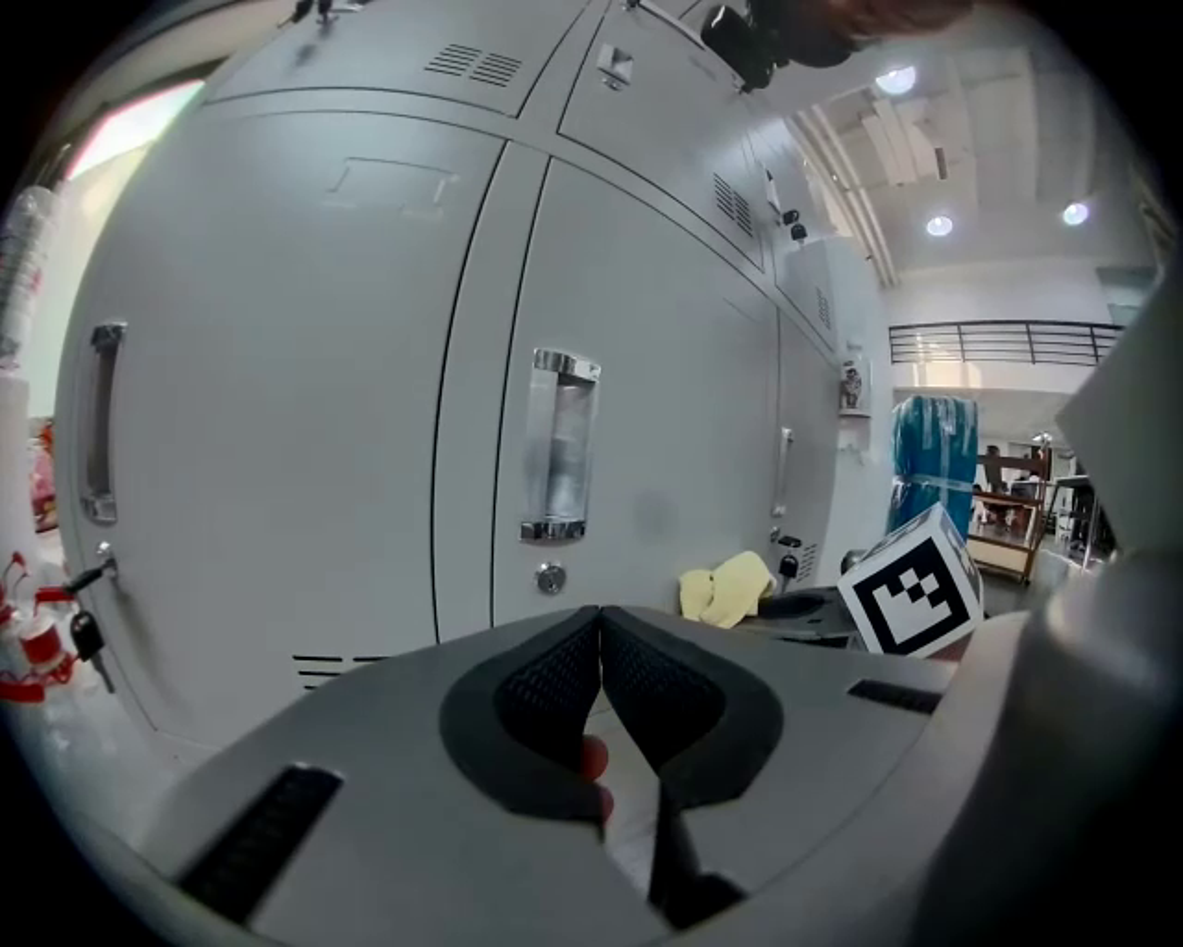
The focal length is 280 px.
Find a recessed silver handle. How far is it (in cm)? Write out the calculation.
Position in the image: (561, 442)
Edges: (549, 542), (567, 353)
Size in the image = √((567 − 549)² + (542 − 353)²) = 190 px
Real size ≈ 10.6 cm
Distance = focal length × real size / size in the image = 280 × 10.6 / 190 = 15.6 cm
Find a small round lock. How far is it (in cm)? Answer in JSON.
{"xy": [549, 579], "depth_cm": 15.6}
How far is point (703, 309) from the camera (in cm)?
19.8
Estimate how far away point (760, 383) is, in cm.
25.0
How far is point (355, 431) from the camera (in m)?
0.10
